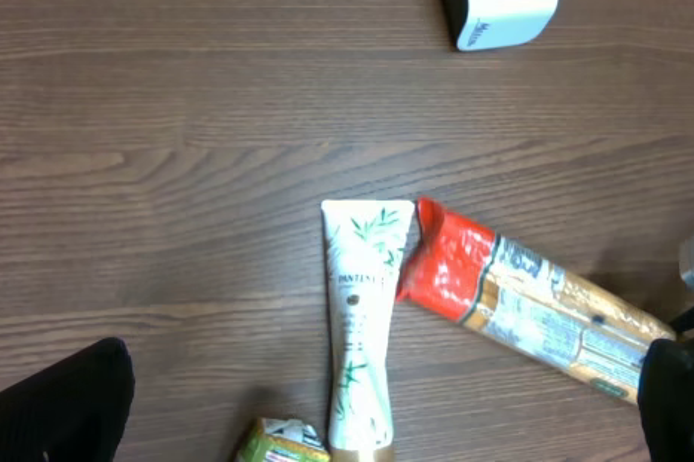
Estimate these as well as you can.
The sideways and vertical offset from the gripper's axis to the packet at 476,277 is 78 mm to the right and 158 mm down.
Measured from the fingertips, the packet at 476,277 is 305 mm away.
